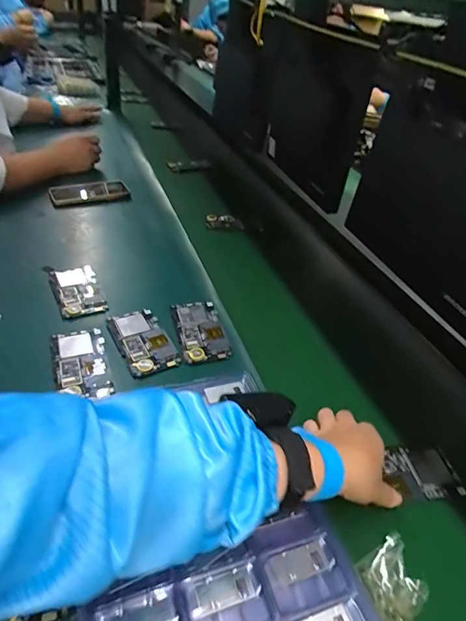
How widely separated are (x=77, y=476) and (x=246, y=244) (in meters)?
0.74

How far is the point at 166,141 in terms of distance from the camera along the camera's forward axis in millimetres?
1369

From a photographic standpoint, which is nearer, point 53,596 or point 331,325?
point 53,596

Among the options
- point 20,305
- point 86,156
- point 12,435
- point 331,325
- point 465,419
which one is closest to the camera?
point 12,435

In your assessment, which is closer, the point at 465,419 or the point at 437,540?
the point at 437,540

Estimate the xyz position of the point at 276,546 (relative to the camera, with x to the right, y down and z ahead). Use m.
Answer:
(0.036, 0.194, 0.356)

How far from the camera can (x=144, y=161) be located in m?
1.13

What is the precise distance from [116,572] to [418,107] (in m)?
0.70

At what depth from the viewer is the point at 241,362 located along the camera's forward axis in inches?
21.76

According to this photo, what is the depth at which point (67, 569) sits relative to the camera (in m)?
0.23

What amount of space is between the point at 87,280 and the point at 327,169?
0.53 meters

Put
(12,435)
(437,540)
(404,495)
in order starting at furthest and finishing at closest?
(437,540), (404,495), (12,435)

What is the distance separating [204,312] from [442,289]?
1.143 ft

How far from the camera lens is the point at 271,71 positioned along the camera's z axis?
3.575 feet

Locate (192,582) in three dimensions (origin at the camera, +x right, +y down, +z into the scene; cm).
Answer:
(-3.1, 21.0, 33.3)

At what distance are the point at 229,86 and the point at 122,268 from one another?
823 mm

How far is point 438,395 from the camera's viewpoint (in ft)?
2.76

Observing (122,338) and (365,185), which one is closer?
(122,338)

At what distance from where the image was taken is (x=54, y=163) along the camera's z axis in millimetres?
1034

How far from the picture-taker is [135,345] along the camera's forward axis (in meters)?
0.59

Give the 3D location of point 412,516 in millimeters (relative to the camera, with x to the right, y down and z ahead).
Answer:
(249, 285, 598)

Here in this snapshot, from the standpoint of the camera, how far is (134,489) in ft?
0.83
